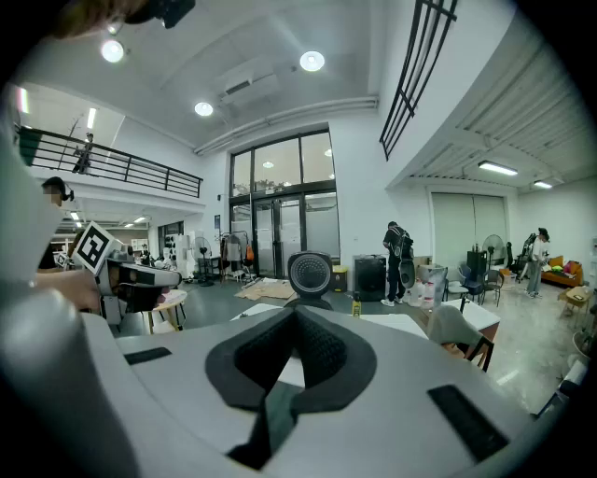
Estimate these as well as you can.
> Width across the lid, please. Use millimetres. Tell me briefly.
For the lid, the width is 252 mm.
> From the camera, how far is the lid? Use millimetres. Tell me briefly.
The lid is at a depth of 806 mm.
